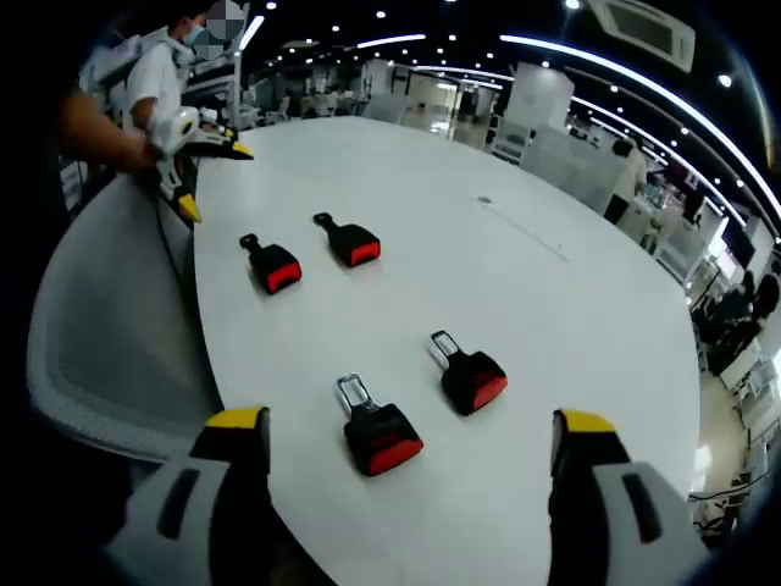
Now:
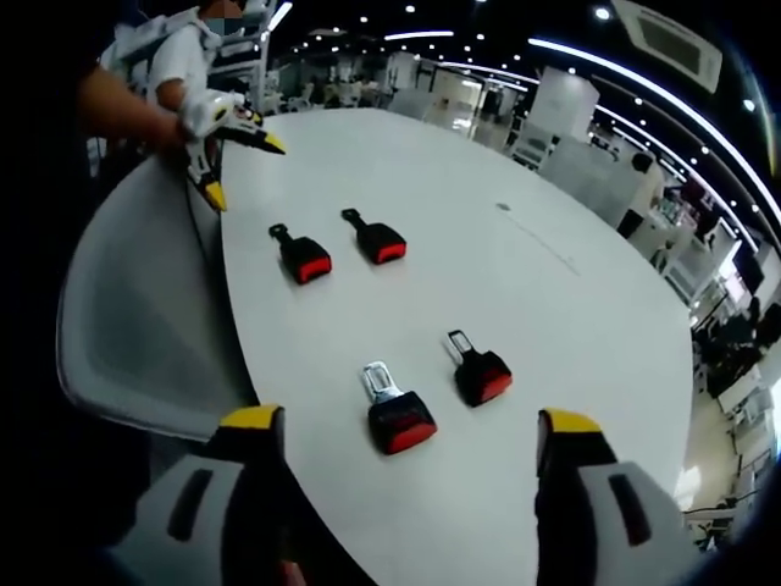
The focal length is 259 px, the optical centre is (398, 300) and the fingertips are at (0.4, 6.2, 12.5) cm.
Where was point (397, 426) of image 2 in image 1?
[376, 444]
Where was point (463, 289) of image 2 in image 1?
[444, 289]
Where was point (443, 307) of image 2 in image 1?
[422, 308]
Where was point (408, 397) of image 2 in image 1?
[387, 411]
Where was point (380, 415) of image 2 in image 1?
[357, 433]
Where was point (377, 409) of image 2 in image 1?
[354, 426]
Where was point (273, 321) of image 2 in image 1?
[242, 333]
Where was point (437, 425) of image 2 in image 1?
[422, 440]
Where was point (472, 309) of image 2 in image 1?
[456, 308]
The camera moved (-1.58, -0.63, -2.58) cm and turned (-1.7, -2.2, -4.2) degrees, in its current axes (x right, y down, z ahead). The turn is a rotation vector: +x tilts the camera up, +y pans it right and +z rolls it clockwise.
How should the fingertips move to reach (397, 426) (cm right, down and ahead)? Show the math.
In image 1: (376, 444)
Lens distortion: too large to triangulate
Depth by eye ≈ 19.5 cm
Right of the camera ≈ -0.1 cm
Down from the camera ≈ 10.3 cm
From the fingertips = (right, down, depth) - fingertips = (-0.1, 10.3, 19.5) - (0.4, 6.2, 12.5) = (-0.5, 4.1, 7.0) cm
Would the fingertips close on that exact spot? no
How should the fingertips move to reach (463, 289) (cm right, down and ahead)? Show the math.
In image 1: (444, 289)
Lens distortion: small
With the camera's turn undone = (444, 289) rotated by (1.7, 2.2, 4.2) degrees = (455, 285)
Parallax in x = 455 - 463 = -8 px, too small to triangulate
Depth by eye ≈ 35.2 cm
Right of the camera ≈ 9.0 cm
Down from the camera ≈ -1.4 cm
From the fingertips = (right, down, depth) - fingertips = (9.0, -1.4, 35.2) - (0.4, 6.2, 12.5) = (8.6, -7.6, 22.7) cm
Would the fingertips close on that exact spot? no
